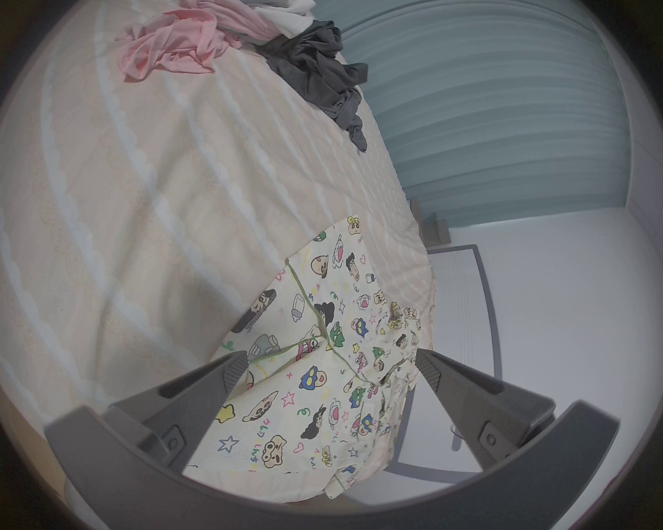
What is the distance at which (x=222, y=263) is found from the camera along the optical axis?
166 millimetres

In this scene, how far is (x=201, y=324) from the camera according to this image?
0.140 m

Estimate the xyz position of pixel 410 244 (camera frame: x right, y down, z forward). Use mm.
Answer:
(377, -94, 790)

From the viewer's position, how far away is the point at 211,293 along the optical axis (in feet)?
0.502

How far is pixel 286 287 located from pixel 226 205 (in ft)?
0.405

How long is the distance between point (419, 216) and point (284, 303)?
1590 millimetres

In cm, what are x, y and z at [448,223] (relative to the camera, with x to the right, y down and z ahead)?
(110.9, -38.4, 146.2)

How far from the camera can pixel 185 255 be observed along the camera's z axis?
13.6cm

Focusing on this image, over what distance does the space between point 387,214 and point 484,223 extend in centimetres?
132.7

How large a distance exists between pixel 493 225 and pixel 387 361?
1577mm

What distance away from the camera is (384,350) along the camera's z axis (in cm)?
44.0

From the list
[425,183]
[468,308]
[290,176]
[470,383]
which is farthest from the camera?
[425,183]

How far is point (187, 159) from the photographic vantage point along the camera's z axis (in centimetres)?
13.5

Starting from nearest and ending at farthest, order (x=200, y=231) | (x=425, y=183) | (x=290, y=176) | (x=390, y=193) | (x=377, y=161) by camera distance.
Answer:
(x=200, y=231) < (x=290, y=176) < (x=377, y=161) < (x=390, y=193) < (x=425, y=183)

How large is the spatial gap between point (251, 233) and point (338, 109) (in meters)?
0.424

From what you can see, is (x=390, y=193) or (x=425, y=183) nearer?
(x=390, y=193)

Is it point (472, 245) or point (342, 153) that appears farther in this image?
point (472, 245)

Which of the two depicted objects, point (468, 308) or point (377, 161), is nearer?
point (377, 161)

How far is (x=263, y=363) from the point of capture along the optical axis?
0.182 meters

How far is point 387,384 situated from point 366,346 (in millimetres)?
197

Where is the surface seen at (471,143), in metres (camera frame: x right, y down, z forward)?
(0.982, -0.848, 0.882)

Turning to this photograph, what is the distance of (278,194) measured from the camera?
0.775ft

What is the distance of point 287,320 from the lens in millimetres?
222
